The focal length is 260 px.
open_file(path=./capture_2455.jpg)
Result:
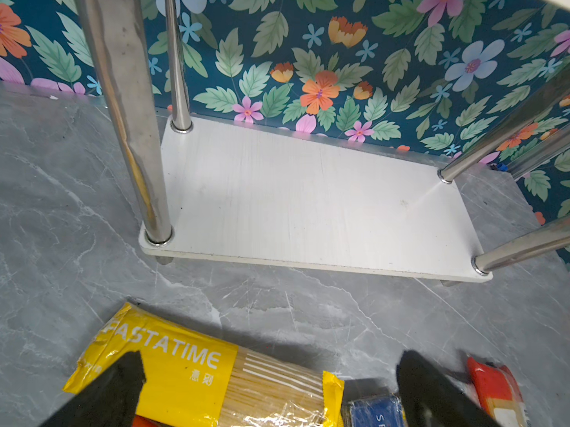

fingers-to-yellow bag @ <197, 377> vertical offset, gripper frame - down: 16 cm
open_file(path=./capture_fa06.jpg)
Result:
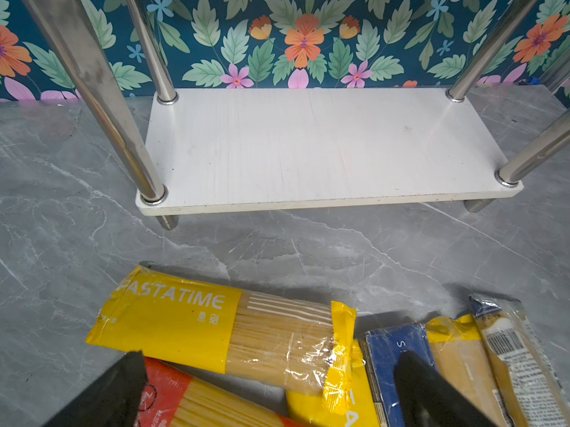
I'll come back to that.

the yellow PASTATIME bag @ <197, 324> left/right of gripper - left
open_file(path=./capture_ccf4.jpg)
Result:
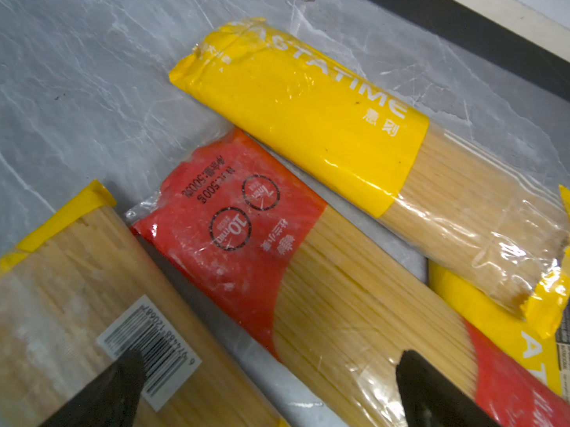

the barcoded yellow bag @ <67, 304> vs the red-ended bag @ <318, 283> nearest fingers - the red-ended bag
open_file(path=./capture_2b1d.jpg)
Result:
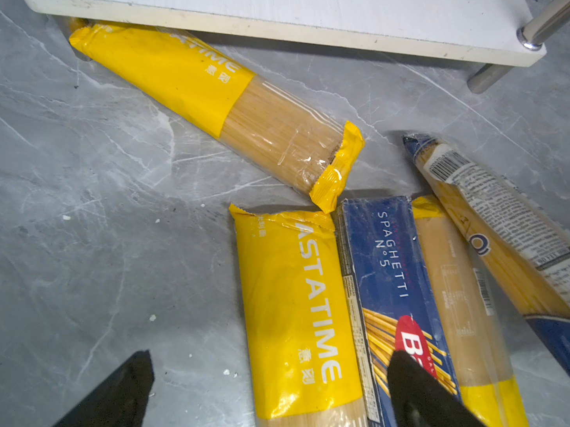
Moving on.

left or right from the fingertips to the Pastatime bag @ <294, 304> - right
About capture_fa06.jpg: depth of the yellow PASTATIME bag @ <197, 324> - 27 cm
